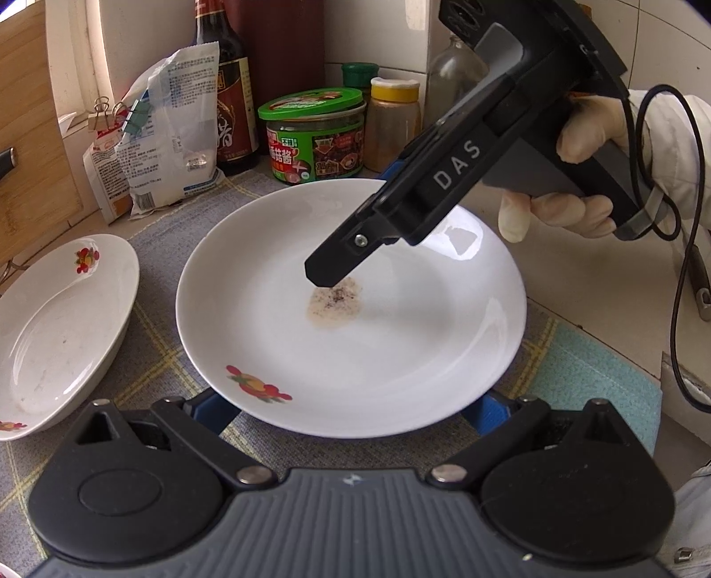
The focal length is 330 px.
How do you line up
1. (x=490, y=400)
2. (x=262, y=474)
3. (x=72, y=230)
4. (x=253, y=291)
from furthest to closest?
(x=72, y=230)
(x=253, y=291)
(x=490, y=400)
(x=262, y=474)

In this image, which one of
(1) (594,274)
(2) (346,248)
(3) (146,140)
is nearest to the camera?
(2) (346,248)

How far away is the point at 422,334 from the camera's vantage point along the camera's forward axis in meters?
0.166

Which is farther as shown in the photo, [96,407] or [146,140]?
[146,140]

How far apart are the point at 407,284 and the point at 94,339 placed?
0.687 feet

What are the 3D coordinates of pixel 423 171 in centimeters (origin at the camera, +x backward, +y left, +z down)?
(-10.0, -2.3, -4.1)

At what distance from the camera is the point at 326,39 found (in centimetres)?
33.1

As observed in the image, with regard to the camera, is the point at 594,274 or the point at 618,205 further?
the point at 594,274

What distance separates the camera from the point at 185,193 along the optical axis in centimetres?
28.9

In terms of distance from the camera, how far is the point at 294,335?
0.166 m

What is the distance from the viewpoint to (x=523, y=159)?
0.149 meters

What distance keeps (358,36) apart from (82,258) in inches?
14.78

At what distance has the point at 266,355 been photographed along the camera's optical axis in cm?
15.4

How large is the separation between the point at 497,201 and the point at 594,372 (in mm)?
197

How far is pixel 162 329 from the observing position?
0.186m

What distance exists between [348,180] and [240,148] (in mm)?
177

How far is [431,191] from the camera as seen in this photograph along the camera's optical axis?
0.102 m

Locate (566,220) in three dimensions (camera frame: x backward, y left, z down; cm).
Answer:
(-15.1, -11.8, -4.3)

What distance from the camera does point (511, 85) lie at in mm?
99

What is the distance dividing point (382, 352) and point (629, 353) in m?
0.181

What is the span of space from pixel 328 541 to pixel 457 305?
147 millimetres

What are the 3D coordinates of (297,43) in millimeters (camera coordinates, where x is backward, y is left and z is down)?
(-299, 64, -297)

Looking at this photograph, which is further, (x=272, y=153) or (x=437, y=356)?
(x=272, y=153)
